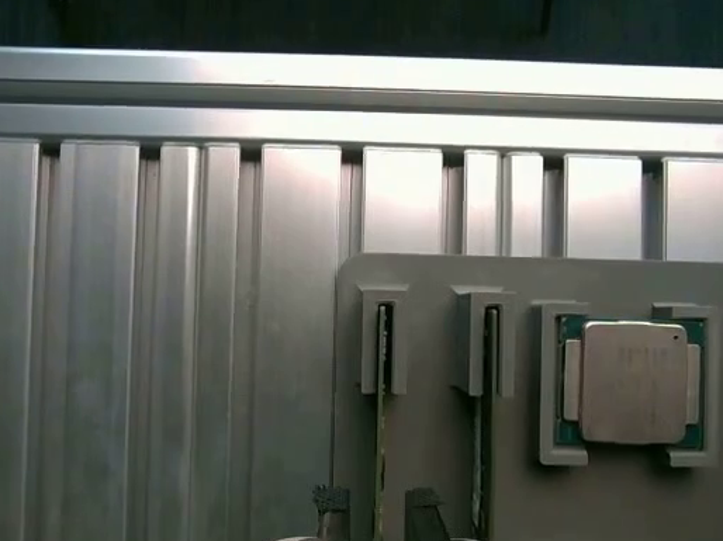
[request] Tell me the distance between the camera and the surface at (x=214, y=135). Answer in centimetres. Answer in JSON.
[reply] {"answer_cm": 21.9}
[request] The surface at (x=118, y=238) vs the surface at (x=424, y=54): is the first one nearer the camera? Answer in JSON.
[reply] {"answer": true}
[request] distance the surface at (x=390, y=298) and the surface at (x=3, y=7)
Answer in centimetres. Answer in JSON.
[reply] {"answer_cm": 123.8}
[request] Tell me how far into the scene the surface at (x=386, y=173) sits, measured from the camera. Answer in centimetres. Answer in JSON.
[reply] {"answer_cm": 22.0}
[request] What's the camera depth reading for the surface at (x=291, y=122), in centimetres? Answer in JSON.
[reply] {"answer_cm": 22.1}
